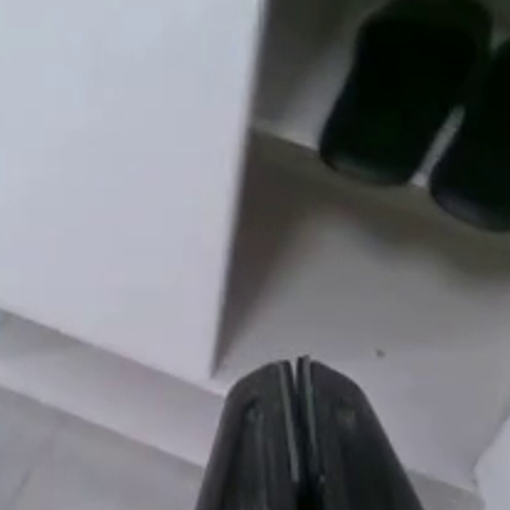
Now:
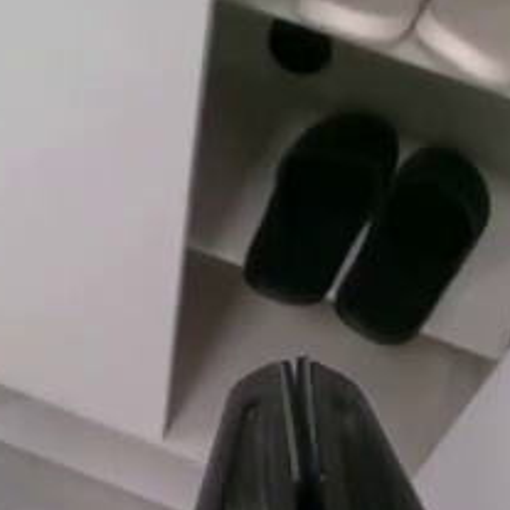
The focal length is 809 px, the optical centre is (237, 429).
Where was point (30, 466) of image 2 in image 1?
[56, 423]
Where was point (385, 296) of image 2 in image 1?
[485, 179]
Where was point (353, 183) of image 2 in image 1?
[442, 56]
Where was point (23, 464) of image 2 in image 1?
[48, 420]
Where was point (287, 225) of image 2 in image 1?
[363, 101]
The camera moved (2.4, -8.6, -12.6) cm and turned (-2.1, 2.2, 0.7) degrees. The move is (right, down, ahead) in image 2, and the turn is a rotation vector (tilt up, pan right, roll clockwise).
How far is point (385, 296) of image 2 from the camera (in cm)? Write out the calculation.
Same point in image 1: (485, 179)
Lens distortion: small
Corrected for the turn = (485, 179) rotated by (2.1, -2.2, -0.7) degrees = (451, 146)
Parallax in y = 146 - 296 = -150 px
Pixels from centre = 146 - 429 = -283 px
Depth = (focal length · move down - pixels from centre · move ahead) / parallax = (809 · (-8.6) - (-283) · (-12.6)) / (-150) = (-6957.4 - 3565.8) / (-150) = -10523.2 / (-150) = 70.2 cm
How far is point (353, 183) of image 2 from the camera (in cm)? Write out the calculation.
Same point in image 1: (442, 56)
Lens distortion: small
Corrected for the turn = (442, 56) rotated by (2.1, -2.2, -0.7) degrees = (408, 21)
Parallax in y = 21 - 183 = -162 px
Pixels from centre = 21 - 429 = -408 px
Depth = (focal length · move down - pixels from centre · move ahead) / parallax = (809 · (-8.6) - (-408) · (-12.6)) / (-162) = (-6957.4 - 5140.8) / (-162) = -12098.2 / (-162) = 74.7 cm
